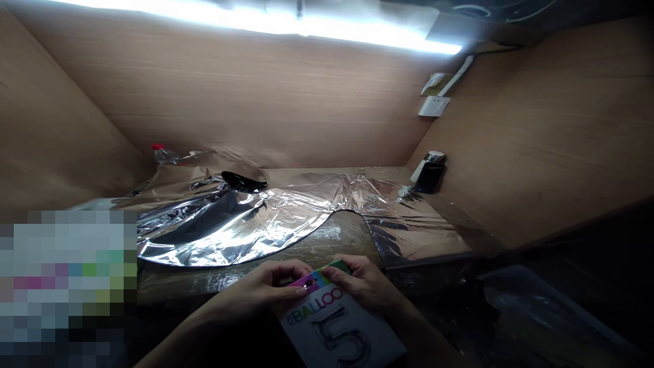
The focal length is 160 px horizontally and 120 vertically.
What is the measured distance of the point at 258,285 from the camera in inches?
9.14

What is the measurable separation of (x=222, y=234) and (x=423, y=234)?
1.905 feet

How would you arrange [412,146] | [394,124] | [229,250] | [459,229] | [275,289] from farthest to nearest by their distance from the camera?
1. [412,146]
2. [394,124]
3. [459,229]
4. [229,250]
5. [275,289]

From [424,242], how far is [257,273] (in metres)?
0.45

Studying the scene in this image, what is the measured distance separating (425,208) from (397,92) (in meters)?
0.57

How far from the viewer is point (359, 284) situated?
0.24 m

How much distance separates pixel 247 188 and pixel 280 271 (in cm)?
42.4

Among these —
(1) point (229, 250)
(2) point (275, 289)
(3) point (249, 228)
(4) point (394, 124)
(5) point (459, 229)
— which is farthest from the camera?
(4) point (394, 124)

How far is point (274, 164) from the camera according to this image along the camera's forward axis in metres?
0.76

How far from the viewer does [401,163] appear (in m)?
0.90

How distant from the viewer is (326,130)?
673 millimetres

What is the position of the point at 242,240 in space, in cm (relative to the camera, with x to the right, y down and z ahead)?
(-23.3, 20.4, 42.4)

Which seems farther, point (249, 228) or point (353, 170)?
point (353, 170)

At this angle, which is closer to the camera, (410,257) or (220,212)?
(410,257)

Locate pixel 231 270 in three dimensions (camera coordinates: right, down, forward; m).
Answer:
(-0.225, 0.264, 0.363)

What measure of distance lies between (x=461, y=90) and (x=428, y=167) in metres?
0.37

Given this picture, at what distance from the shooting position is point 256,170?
2.356 ft

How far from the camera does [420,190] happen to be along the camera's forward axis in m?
0.67

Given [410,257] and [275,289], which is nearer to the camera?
[275,289]

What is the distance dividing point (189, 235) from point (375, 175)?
2.345ft

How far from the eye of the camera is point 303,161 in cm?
77.4

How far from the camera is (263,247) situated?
0.41m

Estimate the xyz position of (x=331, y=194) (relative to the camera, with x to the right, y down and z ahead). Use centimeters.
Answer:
(0.3, 5.8, 61.6)
